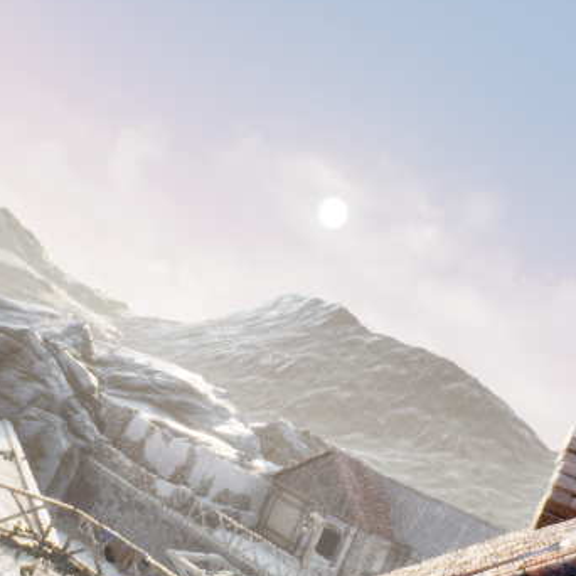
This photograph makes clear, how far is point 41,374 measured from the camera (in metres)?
27.9

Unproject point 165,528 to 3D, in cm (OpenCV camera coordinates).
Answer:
(-558, 1110, 2308)

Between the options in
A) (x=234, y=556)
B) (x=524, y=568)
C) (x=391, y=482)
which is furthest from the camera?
(x=391, y=482)

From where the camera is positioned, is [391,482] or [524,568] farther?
[391,482]

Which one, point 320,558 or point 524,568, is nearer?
point 524,568

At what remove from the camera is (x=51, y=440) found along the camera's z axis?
2596 centimetres

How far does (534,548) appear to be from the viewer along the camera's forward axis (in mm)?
2309

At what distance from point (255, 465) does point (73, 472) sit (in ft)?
54.0

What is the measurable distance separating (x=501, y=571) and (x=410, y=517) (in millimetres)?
31248

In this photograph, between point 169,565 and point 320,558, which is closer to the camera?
point 169,565

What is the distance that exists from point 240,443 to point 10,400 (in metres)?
17.1

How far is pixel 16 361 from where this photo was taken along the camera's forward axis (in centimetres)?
2844

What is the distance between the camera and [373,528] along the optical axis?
25860mm

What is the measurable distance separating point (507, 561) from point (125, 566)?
1204cm

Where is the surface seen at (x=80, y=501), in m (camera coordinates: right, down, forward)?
(-10.54, 10.96, 25.78)

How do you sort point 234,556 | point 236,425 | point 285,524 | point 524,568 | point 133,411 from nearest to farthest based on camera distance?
point 524,568, point 234,556, point 285,524, point 133,411, point 236,425

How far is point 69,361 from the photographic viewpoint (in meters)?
30.5

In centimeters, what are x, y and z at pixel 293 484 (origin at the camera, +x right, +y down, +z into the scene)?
(30, 1067, 2741)

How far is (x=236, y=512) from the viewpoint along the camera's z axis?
86.5 feet

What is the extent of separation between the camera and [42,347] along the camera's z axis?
96.8ft

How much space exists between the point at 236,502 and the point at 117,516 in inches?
239

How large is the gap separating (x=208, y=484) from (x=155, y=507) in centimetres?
285

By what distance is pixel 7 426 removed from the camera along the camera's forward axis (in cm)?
2450
